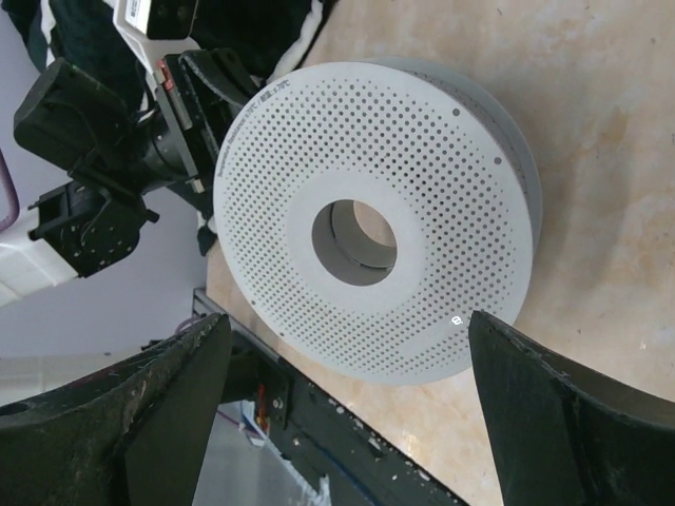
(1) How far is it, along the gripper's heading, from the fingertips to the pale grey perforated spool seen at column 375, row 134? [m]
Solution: 0.115
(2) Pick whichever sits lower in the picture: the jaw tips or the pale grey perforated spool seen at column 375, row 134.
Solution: the jaw tips
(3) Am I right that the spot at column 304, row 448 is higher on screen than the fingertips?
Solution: no
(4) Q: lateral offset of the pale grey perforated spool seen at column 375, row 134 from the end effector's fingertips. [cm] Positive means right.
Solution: 1.1
